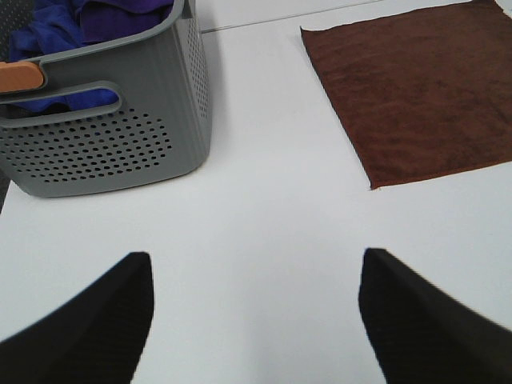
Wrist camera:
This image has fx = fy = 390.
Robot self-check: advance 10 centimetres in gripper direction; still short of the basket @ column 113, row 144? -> yes
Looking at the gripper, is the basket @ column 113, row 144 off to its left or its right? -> left
